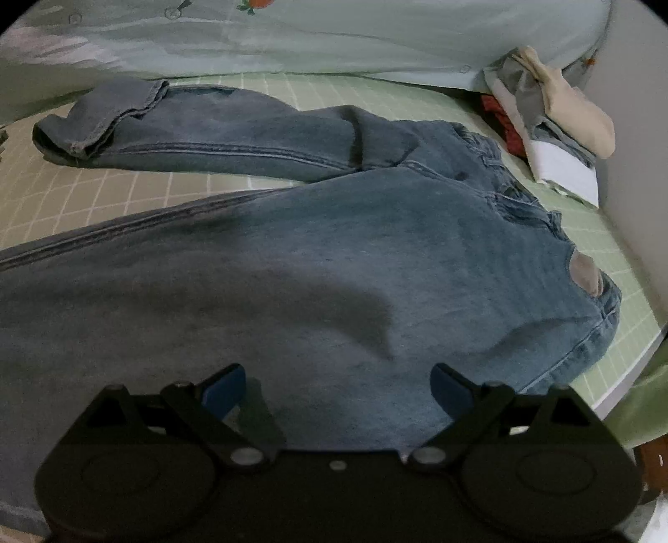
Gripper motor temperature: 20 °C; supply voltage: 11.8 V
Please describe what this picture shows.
A pair of blue jeans lies on a bed in front of a dark two-fingered gripper, with a small stack of folded fabric near the wall.
Depth estimate for pixel column 440, row 298, please. Give it in millimetres. Digits only.
218
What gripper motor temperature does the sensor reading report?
20 °C
Pixel column 440, row 298 to the green checked bed sheet at column 84, row 196, how far, in millimetres? Digits only.
337
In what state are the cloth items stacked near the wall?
They are folded and piled on top of one another.
depth from camera for the pale quilt at column 334, row 37
Give it in millimetres. Digits only.
398
How do pixel column 147, row 106 and the green checked bed sheet at column 84, row 196 compare, which is closer to the camera?
green checked bed sheet at column 84, row 196
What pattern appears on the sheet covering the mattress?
A grid of pale lines
